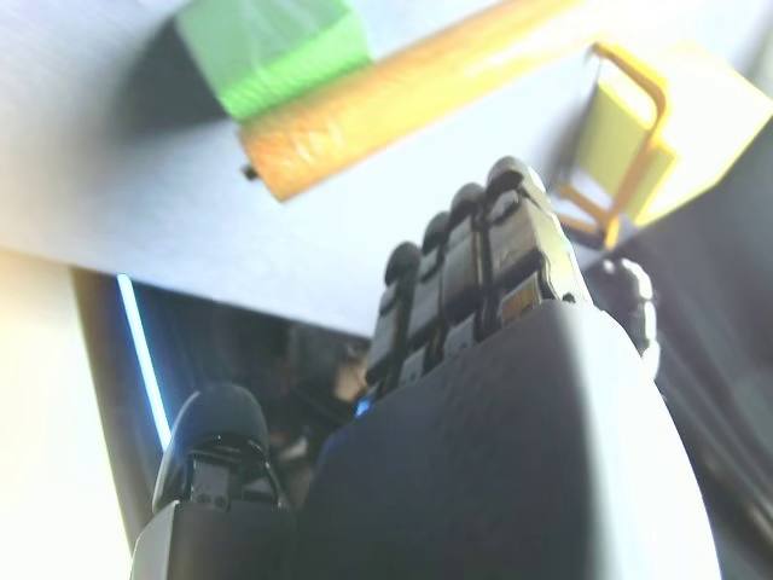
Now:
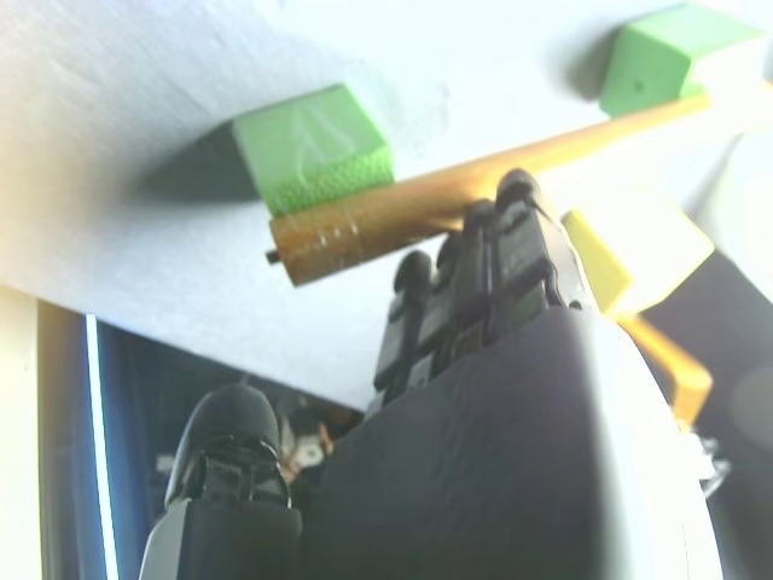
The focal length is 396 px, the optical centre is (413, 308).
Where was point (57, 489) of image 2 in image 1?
[121, 438]
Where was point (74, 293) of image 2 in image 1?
[73, 246]
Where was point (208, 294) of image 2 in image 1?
[210, 232]
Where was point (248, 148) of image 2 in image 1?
[196, 42]
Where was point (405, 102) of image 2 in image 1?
out of view
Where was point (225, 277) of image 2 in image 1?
[222, 211]
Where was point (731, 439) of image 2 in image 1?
out of view
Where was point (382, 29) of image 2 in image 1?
out of view
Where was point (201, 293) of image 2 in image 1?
[202, 231]
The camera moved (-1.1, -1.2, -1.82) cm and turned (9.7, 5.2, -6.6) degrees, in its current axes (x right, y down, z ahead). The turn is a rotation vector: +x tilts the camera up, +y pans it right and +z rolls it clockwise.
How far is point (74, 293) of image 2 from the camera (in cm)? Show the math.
Match in image 1: (73, 246)
Lens distortion: small
With the camera's turn undone = (73, 246) rotated by (-9.7, -5.2, 6.6) degrees = (20, 268)
Disparity in x = 20 - 74 = -54 px
Pixels from centre = 20 - 413 = -393 px
Depth = (focal length · move right - pixels from centre · move ahead) / disparity = (396 · (-1.1) - (-393) · (-1.82)) / (-54) = (-435.6 - 715.26) / (-54) = -1150.86 / (-54) = 21.3 cm
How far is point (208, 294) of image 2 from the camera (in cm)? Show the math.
Match in image 1: (210, 232)
Lens distortion: small
With the camera's turn undone = (210, 232) rotated by (-9.7, -5.2, 6.6) degrees = (175, 272)
Disparity in x = 175 - 208 = -33 px
Pixels from centre = 175 - 413 = -238 px
Depth = (focal length · move right - pixels from centre · move ahead) / disparity = (396 · (-1.1) - (-238) · (-1.82)) / (-33) = (-435.6 - 433.16) / (-33) = -868.76 / (-33) = 26.3 cm
